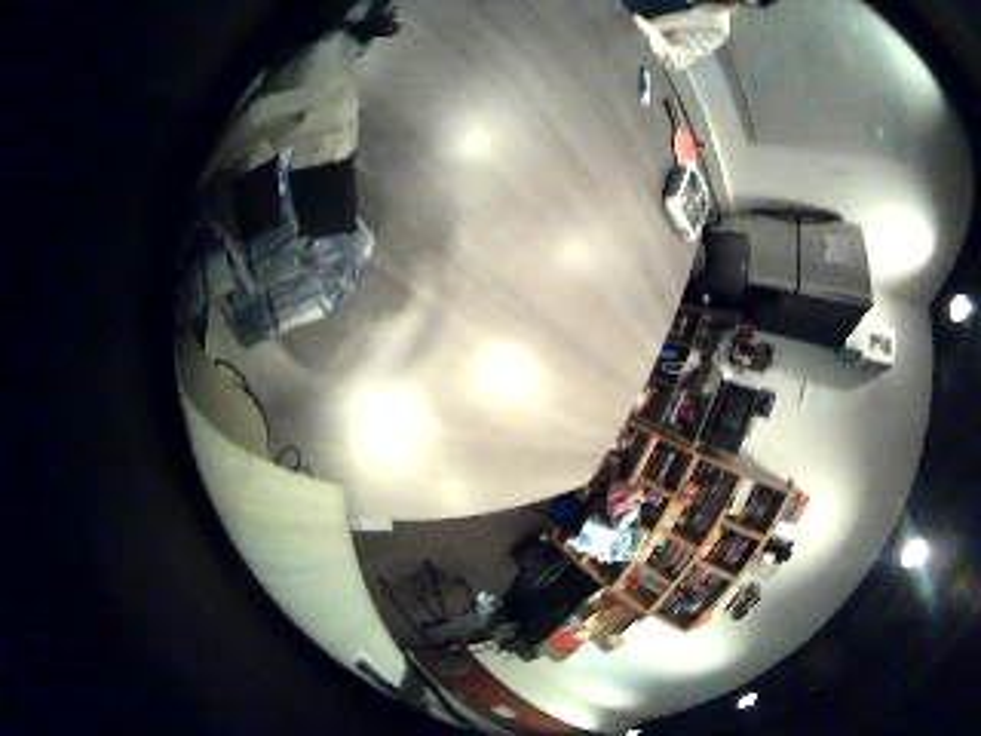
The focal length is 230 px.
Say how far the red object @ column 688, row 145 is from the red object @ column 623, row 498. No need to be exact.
168 centimeters
